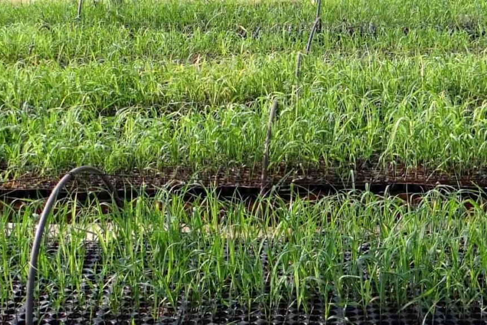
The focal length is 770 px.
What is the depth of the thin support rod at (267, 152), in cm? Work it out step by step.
Edge pixels: (274, 99), (260, 193)
Physical size ≈ 38.9 cm
Size in pixels = √((274 − 260)² + (193 − 99)²) = 95 px
Distance from the camera = focal length × physical size ÷ size in pixels = 770 × 38.9 ÷ 95 = 315.3 cm
